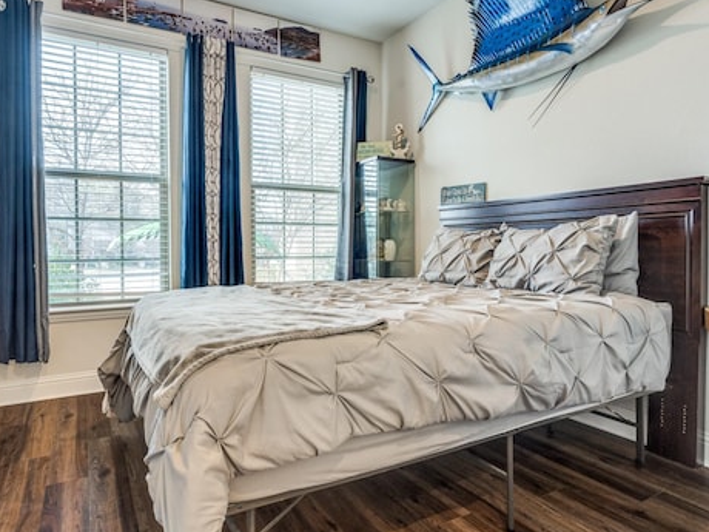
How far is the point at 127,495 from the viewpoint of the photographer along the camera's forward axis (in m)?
1.85

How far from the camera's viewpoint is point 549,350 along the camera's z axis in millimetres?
1688

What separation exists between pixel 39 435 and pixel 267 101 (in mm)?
2846

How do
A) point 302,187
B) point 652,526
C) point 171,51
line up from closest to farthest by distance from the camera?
point 652,526
point 171,51
point 302,187

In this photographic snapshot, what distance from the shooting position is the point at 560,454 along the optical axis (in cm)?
228

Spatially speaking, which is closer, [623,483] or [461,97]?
[623,483]

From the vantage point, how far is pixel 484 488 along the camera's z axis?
1949 millimetres

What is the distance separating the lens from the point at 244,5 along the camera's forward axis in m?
3.57

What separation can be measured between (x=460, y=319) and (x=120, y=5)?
3297mm

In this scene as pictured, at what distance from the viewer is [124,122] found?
129 inches

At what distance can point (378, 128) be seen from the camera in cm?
440

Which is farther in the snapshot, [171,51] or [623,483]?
[171,51]

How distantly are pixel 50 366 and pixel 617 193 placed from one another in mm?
3630

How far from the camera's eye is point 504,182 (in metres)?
3.17

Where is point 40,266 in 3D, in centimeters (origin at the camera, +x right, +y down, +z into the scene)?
(-205, 0, 293)

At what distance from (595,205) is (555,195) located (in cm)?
26

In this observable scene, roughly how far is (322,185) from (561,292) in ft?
8.07

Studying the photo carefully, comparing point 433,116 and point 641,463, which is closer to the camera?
point 641,463

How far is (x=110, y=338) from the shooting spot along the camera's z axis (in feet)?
10.7

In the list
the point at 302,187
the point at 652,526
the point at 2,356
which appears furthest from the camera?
the point at 302,187

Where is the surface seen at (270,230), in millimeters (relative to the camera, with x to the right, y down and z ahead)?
(-729, -311, 3918)

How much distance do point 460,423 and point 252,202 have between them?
109 inches

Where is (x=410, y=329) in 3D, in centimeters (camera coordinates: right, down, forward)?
(17, 20, 146)
